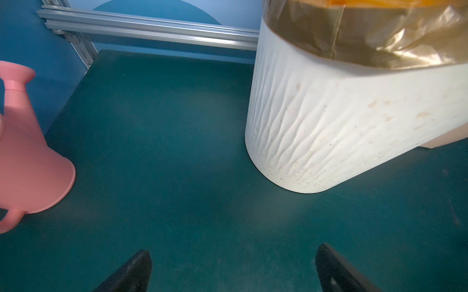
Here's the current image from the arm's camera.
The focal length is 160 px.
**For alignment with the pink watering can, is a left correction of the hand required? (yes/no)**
Yes.

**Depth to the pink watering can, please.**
The distance between the lens and the pink watering can is 22.0 centimeters.

